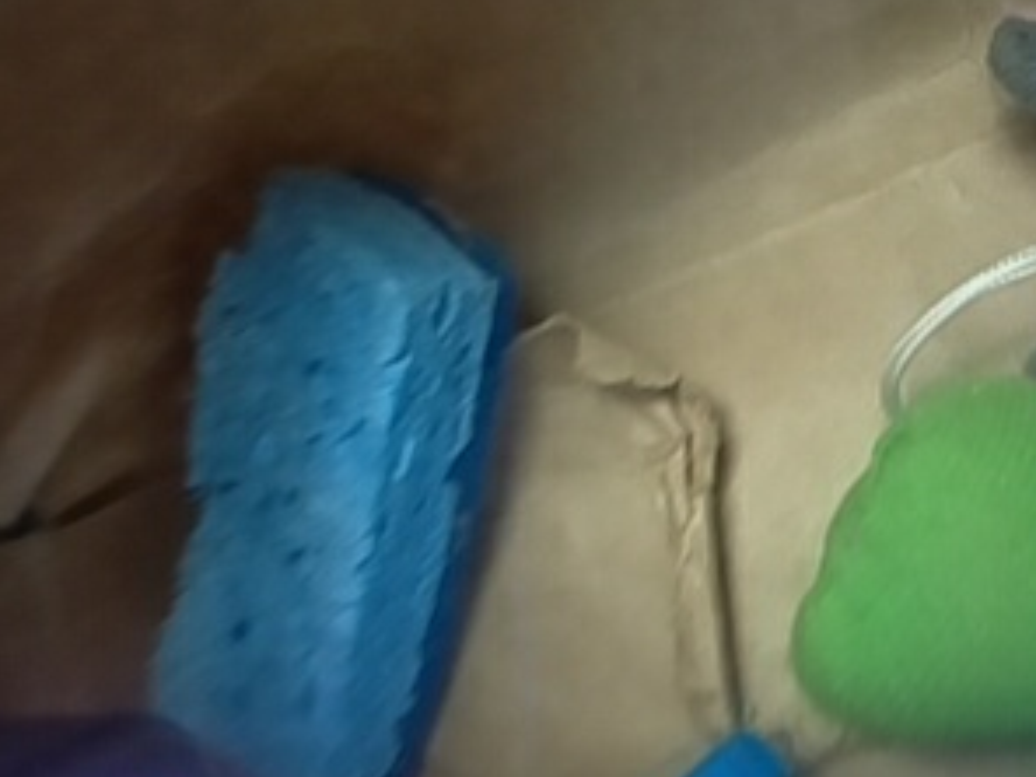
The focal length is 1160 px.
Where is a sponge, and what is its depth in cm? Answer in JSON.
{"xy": [355, 327], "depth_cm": 12.5}
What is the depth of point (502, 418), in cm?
14.8
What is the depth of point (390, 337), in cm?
12.4
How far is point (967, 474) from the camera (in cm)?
10.7
